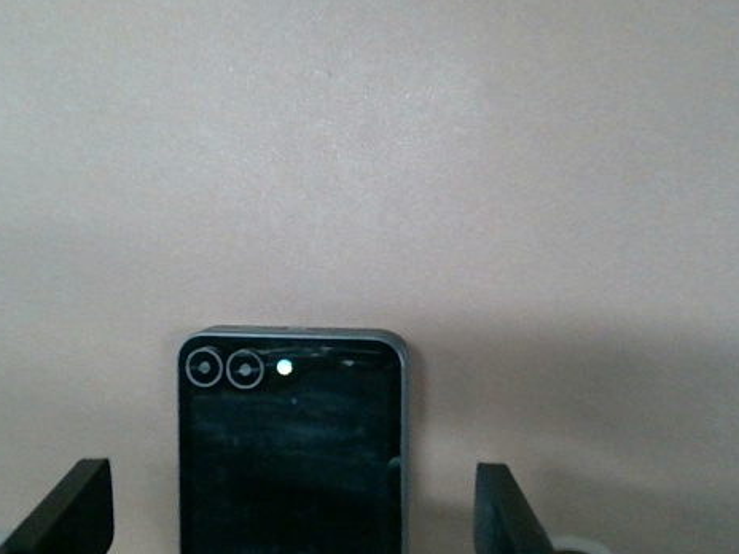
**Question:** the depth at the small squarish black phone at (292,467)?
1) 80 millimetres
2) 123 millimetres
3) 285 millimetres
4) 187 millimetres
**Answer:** 4

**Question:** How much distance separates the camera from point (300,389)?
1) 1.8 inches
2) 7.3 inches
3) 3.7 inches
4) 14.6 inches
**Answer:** 2

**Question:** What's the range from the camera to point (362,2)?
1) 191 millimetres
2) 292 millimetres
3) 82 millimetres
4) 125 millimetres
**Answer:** 1

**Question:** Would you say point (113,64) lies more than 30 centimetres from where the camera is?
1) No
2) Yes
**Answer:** 1

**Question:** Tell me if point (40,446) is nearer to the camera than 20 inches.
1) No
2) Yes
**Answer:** 2

